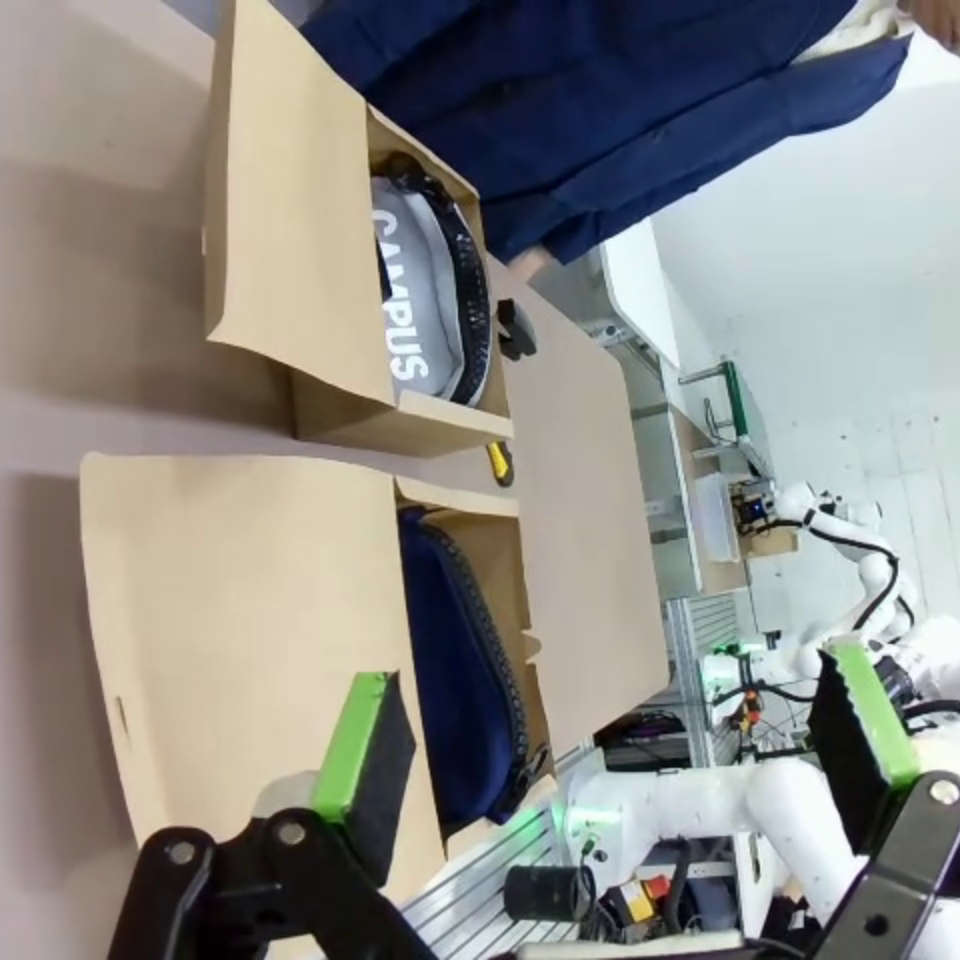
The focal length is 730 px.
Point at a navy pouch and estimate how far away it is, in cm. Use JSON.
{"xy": [461, 679], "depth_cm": 45.7}
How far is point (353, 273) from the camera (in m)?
0.420
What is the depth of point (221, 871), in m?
0.084
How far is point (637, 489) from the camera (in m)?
1.248
